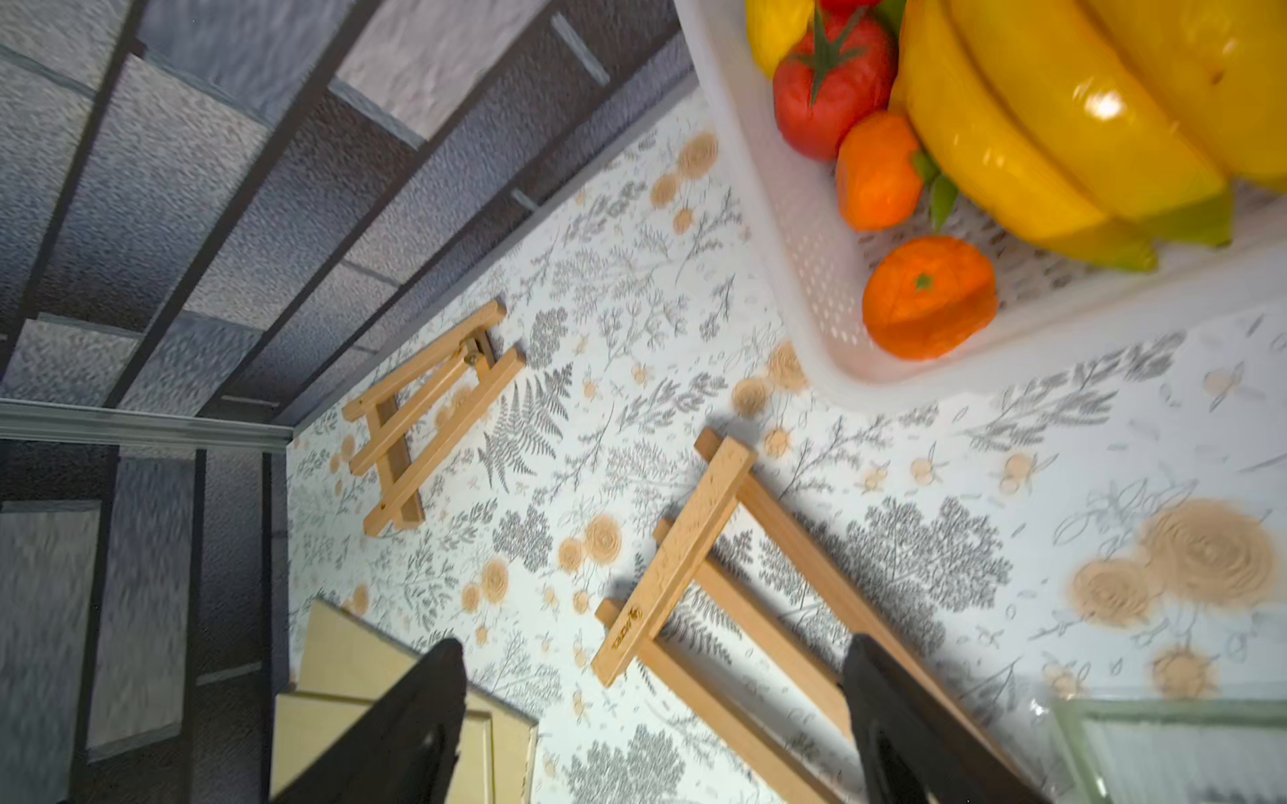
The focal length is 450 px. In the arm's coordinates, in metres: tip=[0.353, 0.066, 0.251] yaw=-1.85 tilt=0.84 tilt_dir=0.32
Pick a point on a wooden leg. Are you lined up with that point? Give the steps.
Wooden leg: pixel (779, 768)
Spot straight below the gripper: (848, 557)
Offset right in the picture ≈ -0.043 m
Offset up in the picture ≈ -0.114 m
Picture right, in the arm's axes = (cos(yaw), sin(yaw)) = (cos(-1.85), sin(-1.85)) = (-0.276, -0.961)
Picture up, in the arm's axes = (-sin(yaw), cos(yaw)) = (0.961, -0.276)
Move = offset right × picture right + offset up × picture up = -0.043 × (-0.276, -0.961) + (-0.114) × (0.961, -0.276) = (-0.098, 0.073) m
Target = tip + move = (0.353, 0.066) + (-0.098, 0.073) = (0.255, 0.139) m
Distance to move = √((-0.098)² + 0.073²) = 0.122 m
Lined up (within 0.02 m)? 0.122 ≥ 0.02, so no
